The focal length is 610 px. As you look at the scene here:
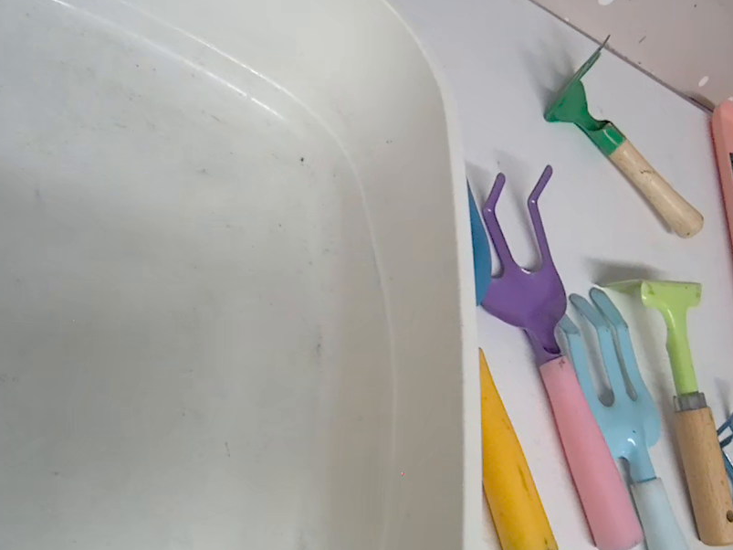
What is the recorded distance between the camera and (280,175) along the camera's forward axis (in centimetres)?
30.7

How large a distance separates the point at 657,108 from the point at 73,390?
0.526 metres

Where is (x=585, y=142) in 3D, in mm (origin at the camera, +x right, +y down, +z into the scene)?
(170, -94, 473)

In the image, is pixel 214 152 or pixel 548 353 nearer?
pixel 214 152

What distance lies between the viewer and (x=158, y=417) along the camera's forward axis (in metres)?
0.233

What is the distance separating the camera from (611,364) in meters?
0.367

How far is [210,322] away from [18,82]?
0.380ft

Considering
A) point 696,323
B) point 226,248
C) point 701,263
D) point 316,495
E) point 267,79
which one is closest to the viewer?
point 316,495

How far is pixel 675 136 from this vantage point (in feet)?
1.809

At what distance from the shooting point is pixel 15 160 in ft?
0.813

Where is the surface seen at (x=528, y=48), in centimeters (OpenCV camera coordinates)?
(12.5, -16.0, 47.9)

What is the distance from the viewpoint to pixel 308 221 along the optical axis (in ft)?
1.002

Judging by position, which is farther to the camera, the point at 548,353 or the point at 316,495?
the point at 548,353

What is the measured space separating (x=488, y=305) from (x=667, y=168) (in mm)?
278

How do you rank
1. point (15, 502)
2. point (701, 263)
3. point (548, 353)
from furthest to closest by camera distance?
point (701, 263) → point (548, 353) → point (15, 502)

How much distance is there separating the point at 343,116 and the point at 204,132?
66mm

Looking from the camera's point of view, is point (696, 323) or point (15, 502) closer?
point (15, 502)

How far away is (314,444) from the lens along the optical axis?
260 mm

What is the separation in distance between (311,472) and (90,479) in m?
0.084

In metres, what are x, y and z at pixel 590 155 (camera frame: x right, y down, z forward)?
(0.171, -0.083, 0.467)

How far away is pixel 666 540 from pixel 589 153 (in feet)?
0.870

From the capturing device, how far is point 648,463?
13.72 inches

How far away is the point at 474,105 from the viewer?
418mm
